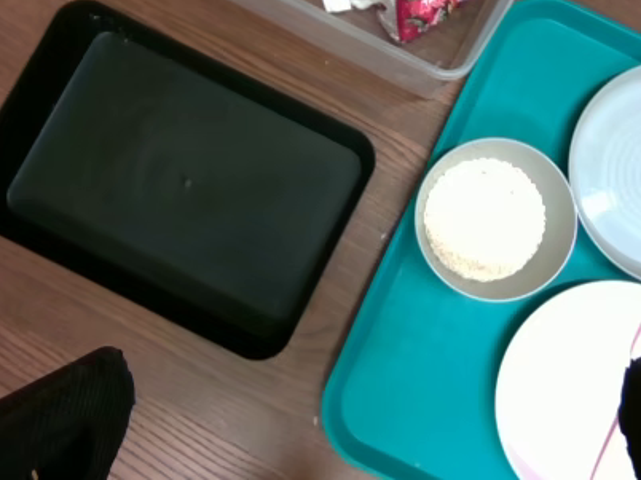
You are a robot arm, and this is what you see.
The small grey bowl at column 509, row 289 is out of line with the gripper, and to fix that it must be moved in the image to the left.
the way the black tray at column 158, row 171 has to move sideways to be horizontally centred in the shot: right.
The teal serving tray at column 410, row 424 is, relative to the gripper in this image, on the right.
